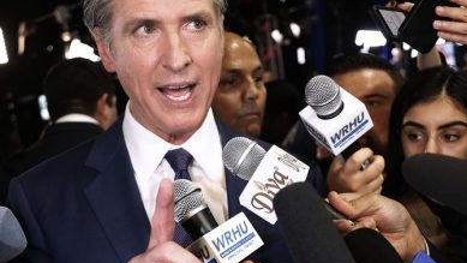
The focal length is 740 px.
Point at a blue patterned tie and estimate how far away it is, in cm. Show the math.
Position in the image: (180, 173)
Opposite edges: (179, 149), (183, 246)
Apparent span = sqrt((183 - 179)^2 + (246 - 149)^2) = 97 px
True span: about 15.5 cm
Distance from the camera = focal length * true span / apparent span = 740 * 15.5 / 97 = 118.2 cm
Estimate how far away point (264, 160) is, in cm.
102.0
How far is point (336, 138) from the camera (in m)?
1.027
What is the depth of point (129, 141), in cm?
119.9
